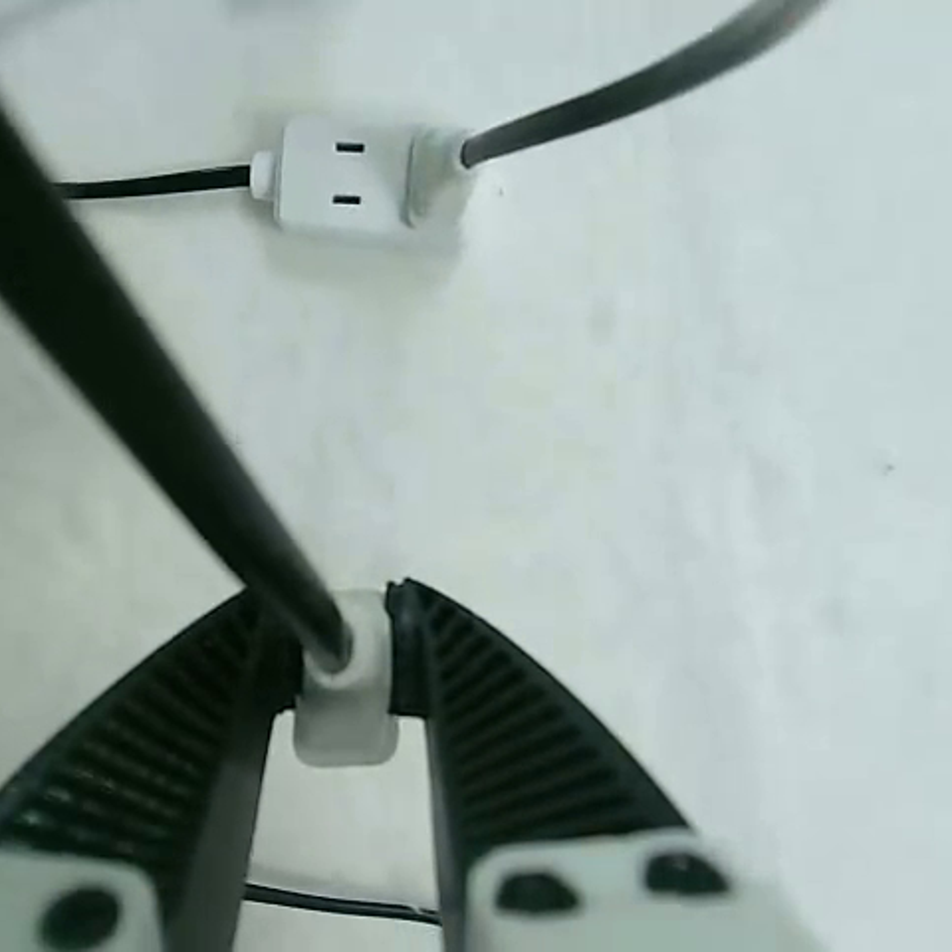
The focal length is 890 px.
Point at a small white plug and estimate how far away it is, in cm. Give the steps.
Location: (346, 711)
Endpoints: (302, 677), (391, 677)
Size in the image = 391 − 302 = 89 px
Physical size ≈ 1.2 cm
Distance = focal length × physical size / size in the image = 890 × 1.2 / 89 = 12.0 cm
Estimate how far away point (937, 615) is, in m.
0.242
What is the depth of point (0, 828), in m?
0.083
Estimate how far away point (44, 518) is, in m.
0.255
